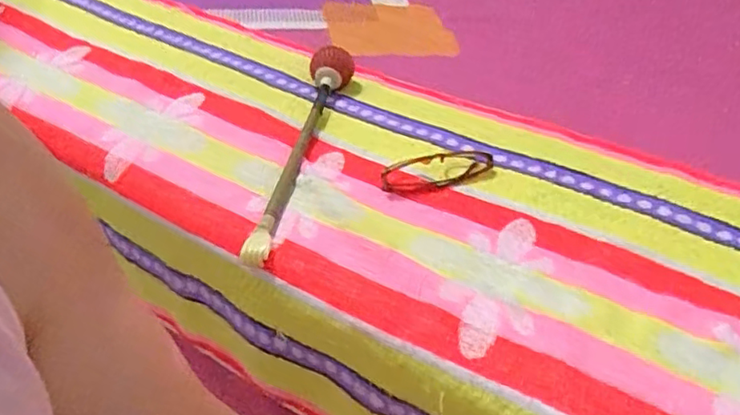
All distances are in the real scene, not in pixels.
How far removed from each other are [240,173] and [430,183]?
0.707 feet

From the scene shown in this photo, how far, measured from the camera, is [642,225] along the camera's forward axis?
63.4 centimetres

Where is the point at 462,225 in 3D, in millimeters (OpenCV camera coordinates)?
(96, 19, 635)

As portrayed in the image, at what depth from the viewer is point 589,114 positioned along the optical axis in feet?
4.241

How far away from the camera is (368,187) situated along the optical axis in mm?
667

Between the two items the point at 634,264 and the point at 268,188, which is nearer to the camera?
the point at 634,264

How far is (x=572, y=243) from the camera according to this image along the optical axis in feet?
2.024

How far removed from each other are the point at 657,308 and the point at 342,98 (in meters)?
0.452

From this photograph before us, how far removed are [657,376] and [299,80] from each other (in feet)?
1.844

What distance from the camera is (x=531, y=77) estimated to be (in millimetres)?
1302

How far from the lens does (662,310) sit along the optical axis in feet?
1.799

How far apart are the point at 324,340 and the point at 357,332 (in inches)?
1.74

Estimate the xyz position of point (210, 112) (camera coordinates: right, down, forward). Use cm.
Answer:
(-20.3, -12.1, 76.6)

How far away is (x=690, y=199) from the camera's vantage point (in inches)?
27.01

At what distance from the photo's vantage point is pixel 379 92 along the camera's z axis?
86.2 cm

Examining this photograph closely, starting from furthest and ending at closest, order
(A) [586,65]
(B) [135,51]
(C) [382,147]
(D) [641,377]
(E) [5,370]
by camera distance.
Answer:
(A) [586,65]
(B) [135,51]
(C) [382,147]
(D) [641,377]
(E) [5,370]

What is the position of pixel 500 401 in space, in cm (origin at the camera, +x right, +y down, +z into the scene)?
(10.4, 15.5, 49.0)

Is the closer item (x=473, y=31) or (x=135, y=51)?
(x=135, y=51)

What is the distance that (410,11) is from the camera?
1023 millimetres

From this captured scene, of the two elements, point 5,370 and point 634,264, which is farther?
point 634,264

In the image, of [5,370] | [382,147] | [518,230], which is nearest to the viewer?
[5,370]

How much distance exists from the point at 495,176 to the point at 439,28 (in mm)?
410

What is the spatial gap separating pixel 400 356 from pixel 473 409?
75mm
